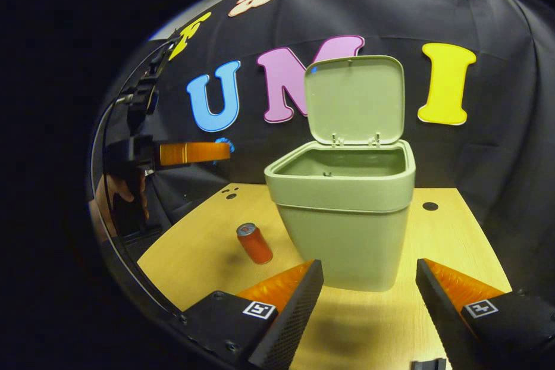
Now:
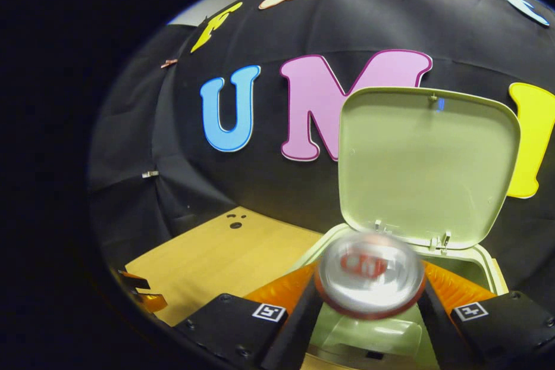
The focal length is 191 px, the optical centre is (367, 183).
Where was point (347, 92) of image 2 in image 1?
[307, 69]
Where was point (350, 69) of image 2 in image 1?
[308, 54]
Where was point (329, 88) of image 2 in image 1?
[296, 69]
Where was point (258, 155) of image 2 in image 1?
[245, 126]
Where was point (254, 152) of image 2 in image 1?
[241, 125]
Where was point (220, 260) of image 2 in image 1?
[224, 222]
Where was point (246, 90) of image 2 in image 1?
[230, 80]
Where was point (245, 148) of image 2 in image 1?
[234, 123]
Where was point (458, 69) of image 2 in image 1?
[384, 42]
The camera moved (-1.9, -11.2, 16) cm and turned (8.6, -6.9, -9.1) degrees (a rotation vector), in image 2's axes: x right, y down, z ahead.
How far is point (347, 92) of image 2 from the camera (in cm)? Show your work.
Same point in image 1: (307, 69)
Lens distortion: too large to triangulate
Depth by eye ≈ 35.3 cm
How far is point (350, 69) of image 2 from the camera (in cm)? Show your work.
Same point in image 1: (308, 54)
Lens distortion: too large to triangulate
Depth by eye ≈ 32.8 cm
